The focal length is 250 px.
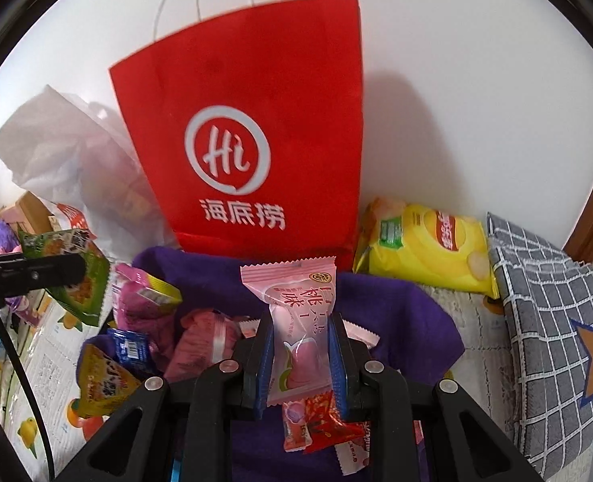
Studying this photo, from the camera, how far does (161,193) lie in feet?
0.810

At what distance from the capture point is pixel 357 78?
0.126 metres

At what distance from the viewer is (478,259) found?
23.4 cm

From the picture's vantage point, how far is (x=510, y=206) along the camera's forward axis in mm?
271

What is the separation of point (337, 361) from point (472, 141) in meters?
0.316

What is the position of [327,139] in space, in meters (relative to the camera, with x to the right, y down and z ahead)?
(0.022, -0.072, 0.163)

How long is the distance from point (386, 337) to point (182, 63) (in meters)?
0.292

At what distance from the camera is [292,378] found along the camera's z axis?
96 millimetres

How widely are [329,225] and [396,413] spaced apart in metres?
0.176

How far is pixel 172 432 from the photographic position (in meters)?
0.052

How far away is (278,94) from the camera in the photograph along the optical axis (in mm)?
148

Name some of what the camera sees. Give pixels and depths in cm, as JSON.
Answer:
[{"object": "pink peach candy", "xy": [297, 321], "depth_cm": 10.3}]

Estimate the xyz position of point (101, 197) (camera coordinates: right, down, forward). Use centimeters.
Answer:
(-24.4, -5.9, 23.6)

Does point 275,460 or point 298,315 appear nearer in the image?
point 298,315

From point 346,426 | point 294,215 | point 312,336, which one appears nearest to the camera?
point 312,336

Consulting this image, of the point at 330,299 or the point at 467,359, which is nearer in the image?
the point at 330,299

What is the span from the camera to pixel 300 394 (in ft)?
0.311

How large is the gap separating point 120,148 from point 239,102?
0.720 ft
